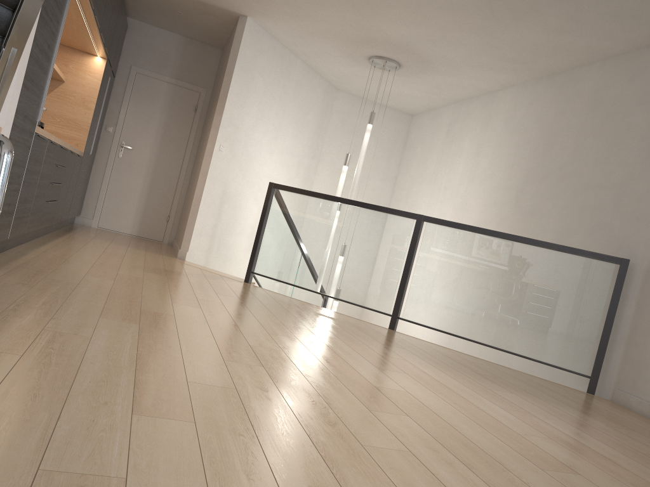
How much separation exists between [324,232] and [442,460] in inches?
134

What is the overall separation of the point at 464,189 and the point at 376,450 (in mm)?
5092

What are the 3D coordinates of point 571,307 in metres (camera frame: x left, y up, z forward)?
(-1.82, -0.48, 4.16)

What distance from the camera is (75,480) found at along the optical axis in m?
1.17

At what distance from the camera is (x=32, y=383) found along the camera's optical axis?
163cm

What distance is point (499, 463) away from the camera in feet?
6.51

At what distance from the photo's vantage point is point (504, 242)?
4424 millimetres

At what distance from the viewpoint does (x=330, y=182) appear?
8109 mm

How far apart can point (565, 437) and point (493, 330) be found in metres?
1.84

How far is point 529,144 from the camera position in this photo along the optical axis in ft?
18.2

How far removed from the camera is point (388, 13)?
504 cm

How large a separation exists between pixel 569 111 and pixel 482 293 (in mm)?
1984

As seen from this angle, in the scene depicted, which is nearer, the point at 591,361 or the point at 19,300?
the point at 19,300

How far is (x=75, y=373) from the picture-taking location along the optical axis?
5.91 feet

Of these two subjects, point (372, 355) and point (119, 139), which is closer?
point (372, 355)

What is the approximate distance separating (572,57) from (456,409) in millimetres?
3738

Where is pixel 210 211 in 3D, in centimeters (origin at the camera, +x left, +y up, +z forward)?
(126, 35, 621)

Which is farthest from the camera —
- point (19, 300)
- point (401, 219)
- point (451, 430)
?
point (401, 219)

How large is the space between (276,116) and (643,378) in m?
4.81

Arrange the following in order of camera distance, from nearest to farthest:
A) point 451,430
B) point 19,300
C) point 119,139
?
1. point 451,430
2. point 19,300
3. point 119,139

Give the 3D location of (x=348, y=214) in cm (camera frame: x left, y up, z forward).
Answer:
(-21, 26, 506)

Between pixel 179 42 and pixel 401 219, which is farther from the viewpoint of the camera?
pixel 179 42

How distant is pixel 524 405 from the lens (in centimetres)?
306
